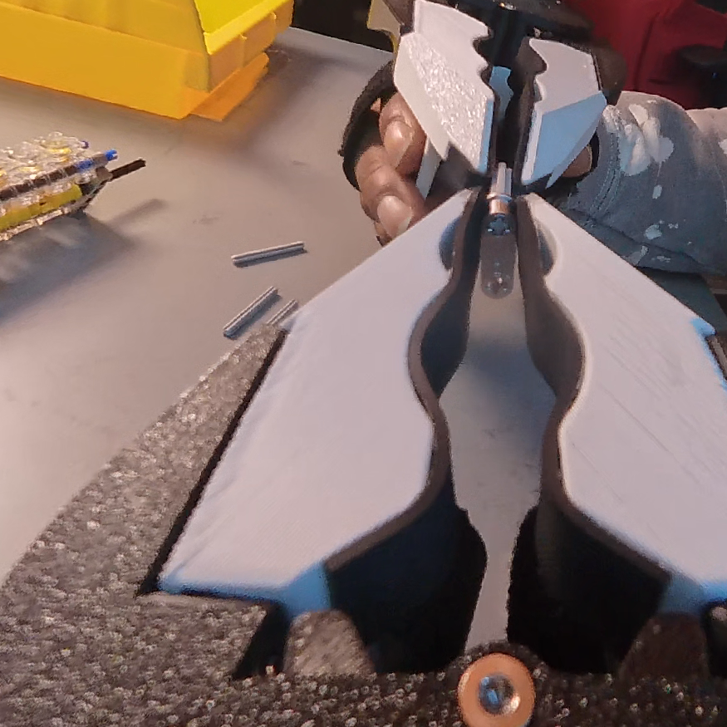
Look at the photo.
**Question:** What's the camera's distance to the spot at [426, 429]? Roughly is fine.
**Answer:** About 8 cm

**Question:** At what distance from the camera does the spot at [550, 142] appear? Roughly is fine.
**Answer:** About 16 cm

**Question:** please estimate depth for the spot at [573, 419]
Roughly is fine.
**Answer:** About 8 cm

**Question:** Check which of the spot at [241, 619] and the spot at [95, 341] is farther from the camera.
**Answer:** The spot at [95, 341]

